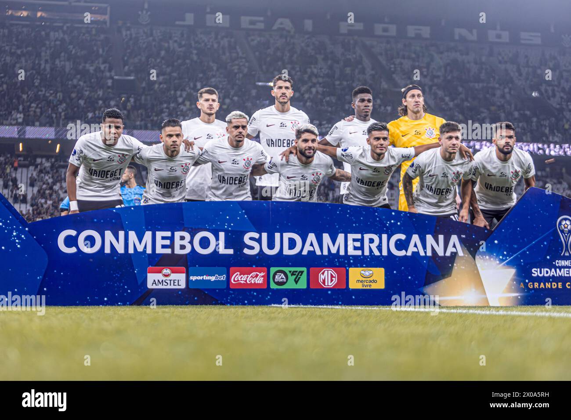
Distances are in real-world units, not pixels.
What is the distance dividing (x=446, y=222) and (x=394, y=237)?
0.60 metres

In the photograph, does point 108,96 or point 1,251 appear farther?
point 108,96

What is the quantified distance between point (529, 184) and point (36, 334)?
5794 millimetres

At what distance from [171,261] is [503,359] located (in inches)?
158

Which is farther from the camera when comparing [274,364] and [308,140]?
[308,140]

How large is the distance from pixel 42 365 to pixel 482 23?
28.4 m

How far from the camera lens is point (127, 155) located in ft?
20.7

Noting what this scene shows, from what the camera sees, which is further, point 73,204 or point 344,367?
point 73,204

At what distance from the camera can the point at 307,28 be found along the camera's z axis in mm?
27078

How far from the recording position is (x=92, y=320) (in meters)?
4.22

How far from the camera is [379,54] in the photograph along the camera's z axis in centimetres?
2616

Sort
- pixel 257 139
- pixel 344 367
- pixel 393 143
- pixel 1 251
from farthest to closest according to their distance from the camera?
pixel 257 139 > pixel 393 143 > pixel 1 251 > pixel 344 367

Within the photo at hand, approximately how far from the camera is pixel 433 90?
24531 mm

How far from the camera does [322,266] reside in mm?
6164

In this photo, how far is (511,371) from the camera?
2.33 metres

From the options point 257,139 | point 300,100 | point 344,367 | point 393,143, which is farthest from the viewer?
point 300,100

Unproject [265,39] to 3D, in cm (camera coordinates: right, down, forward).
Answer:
(-88, -733, 2553)

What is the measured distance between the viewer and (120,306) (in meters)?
5.76

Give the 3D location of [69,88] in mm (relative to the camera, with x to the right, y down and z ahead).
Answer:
(-7822, -4384, 21484)

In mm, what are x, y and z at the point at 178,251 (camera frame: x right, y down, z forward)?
(-1084, 416, 6008)

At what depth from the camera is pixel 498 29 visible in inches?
1083

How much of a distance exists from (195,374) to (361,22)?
26699 millimetres

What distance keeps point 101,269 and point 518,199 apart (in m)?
4.46
